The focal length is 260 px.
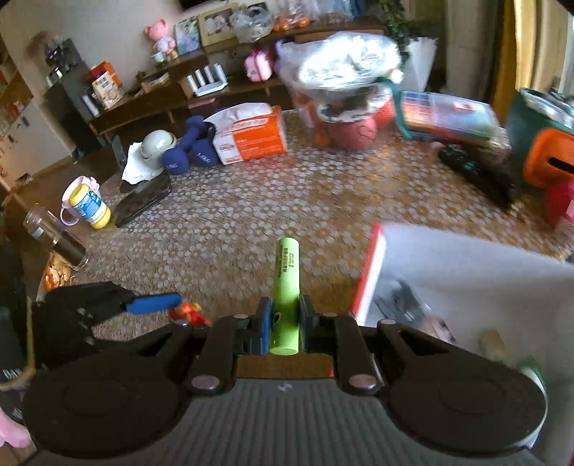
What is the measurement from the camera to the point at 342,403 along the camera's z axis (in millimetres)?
49

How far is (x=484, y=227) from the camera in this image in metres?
0.316

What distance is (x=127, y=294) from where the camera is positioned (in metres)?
0.219

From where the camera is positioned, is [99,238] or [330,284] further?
[99,238]

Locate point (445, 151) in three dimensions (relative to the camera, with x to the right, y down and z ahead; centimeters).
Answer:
(28.2, -15.2, 39.1)

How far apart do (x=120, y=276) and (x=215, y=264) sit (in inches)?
8.21

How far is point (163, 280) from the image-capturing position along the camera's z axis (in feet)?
1.317

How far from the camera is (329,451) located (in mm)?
36

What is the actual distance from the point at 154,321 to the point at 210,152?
33.3cm

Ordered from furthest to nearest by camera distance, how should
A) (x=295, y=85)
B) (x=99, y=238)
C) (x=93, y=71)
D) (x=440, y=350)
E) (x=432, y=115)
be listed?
(x=93, y=71) > (x=99, y=238) > (x=432, y=115) > (x=295, y=85) > (x=440, y=350)

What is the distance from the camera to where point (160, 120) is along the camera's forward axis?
1.924m

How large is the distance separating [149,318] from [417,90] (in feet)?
5.697

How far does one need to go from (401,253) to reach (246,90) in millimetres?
1661

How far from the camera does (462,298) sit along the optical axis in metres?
0.271

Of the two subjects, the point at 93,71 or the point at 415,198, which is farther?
the point at 93,71

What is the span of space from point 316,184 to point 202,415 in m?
0.420

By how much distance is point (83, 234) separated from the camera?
0.549 meters

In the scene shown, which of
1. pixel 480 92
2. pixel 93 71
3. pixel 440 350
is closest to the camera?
pixel 440 350

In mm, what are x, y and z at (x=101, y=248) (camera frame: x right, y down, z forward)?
(-400, 20, 494)

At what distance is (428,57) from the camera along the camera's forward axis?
44.61 inches

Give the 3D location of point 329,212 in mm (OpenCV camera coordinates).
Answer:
(68, -40, 399)

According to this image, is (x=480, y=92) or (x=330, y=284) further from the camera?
(x=480, y=92)

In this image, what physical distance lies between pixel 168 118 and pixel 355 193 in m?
2.024
